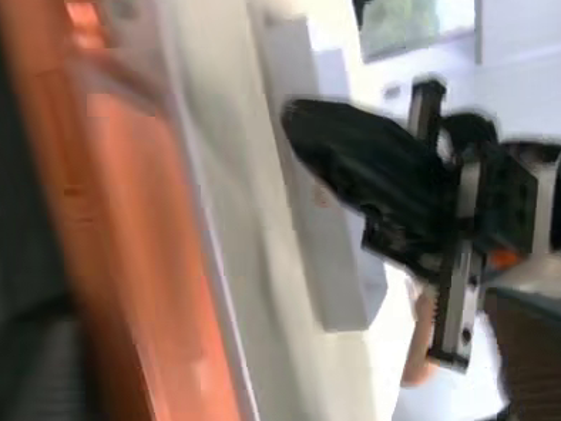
The picture puts the spot at pixel (261, 319) at a depth of 240 mm.
From the look of it, the spot at pixel (503, 204) is 208 mm from the camera.
The camera is separated from the spot at pixel (268, 387) by 235 mm.
The scene depth at the spot at pixel (426, 94) is 251 mm.
The estimated distance from the spot at pixel (77, 235) to the spot at pixel (49, 113) is 20 mm.
The estimated depth of the spot at pixel (278, 288) from the camera is 269 mm.
Relative to the camera, the spot at pixel (49, 113) sits at a depth of 87 mm.
The camera sees the spot at pixel (77, 235) at a depth of 86 mm.
